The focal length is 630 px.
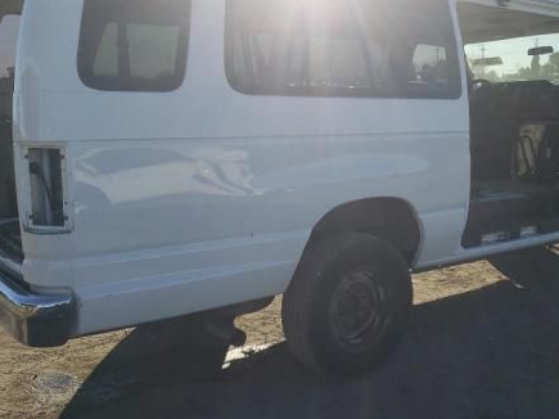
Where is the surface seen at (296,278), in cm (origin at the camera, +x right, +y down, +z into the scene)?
(9, 37, 342)

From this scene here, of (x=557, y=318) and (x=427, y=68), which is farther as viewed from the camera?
(x=557, y=318)

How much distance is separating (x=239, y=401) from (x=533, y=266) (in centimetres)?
373

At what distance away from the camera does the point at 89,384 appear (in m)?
3.82

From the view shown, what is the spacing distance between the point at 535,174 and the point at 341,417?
3422 mm

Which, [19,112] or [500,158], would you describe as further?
[500,158]

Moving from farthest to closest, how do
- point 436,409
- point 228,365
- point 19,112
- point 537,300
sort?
1. point 537,300
2. point 228,365
3. point 436,409
4. point 19,112

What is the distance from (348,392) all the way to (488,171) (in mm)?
3116

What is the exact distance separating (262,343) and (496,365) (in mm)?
1558

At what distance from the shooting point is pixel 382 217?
3782 millimetres

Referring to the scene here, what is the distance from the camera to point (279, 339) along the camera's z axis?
4414 mm

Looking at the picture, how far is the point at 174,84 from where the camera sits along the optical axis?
9.33ft

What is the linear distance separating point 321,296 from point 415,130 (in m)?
1.12

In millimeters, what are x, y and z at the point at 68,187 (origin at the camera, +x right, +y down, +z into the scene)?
(-860, -93, 2635)

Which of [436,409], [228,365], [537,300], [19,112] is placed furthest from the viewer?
[537,300]

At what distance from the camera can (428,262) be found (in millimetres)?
3920

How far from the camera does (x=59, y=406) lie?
11.6 ft

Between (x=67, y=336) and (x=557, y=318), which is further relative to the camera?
(x=557, y=318)

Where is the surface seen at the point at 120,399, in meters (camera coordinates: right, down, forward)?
(-0.89, 1.07, 3.63)

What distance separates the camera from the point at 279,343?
435cm

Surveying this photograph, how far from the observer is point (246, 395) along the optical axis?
361 centimetres

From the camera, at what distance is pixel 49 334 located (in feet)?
8.80

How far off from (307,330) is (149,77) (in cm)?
156
